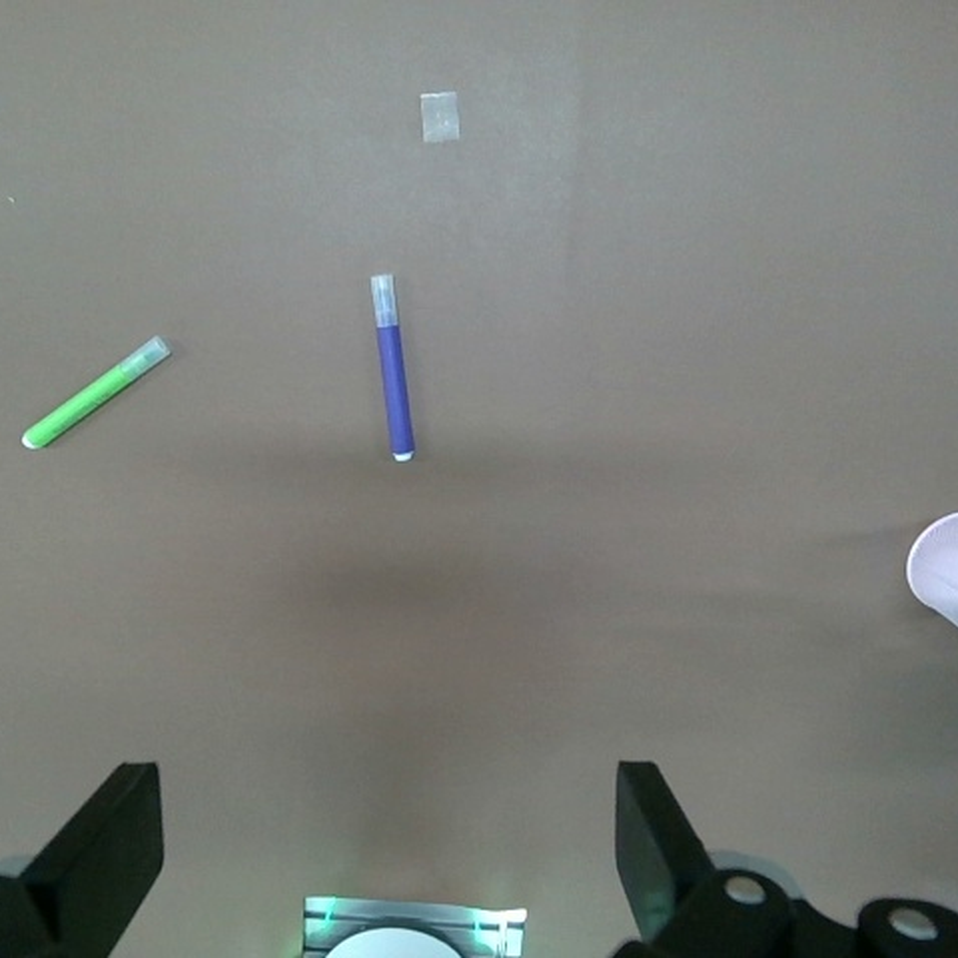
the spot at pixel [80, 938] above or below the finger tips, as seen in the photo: below
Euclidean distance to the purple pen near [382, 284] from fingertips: 421 millimeters
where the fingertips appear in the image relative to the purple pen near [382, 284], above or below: below
